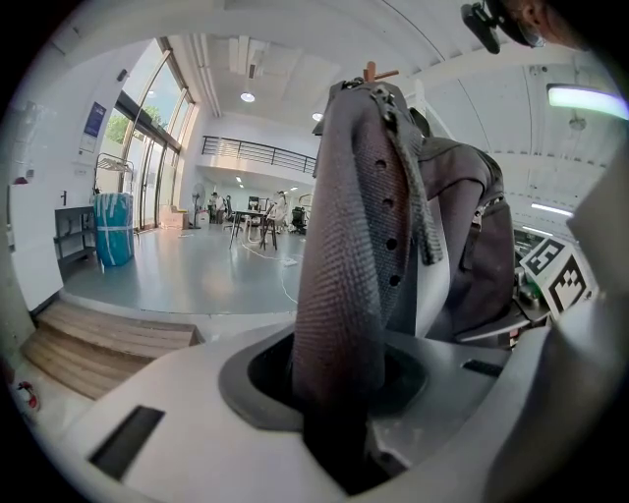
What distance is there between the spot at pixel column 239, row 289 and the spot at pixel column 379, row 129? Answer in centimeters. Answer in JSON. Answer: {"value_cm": 167.5}
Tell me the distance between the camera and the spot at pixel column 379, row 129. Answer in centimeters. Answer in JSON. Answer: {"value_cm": 8.4}
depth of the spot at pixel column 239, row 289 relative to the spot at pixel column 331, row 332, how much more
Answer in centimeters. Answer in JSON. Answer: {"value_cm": 137.0}
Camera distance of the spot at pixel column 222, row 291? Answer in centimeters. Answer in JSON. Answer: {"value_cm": 132.6}
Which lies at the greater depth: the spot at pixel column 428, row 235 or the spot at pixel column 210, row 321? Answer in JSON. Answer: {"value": "spot at pixel column 210, row 321"}
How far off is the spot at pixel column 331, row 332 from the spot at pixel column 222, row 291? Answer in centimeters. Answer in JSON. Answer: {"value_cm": 163.6}
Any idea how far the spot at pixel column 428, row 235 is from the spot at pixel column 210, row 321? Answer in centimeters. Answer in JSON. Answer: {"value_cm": 138.7}
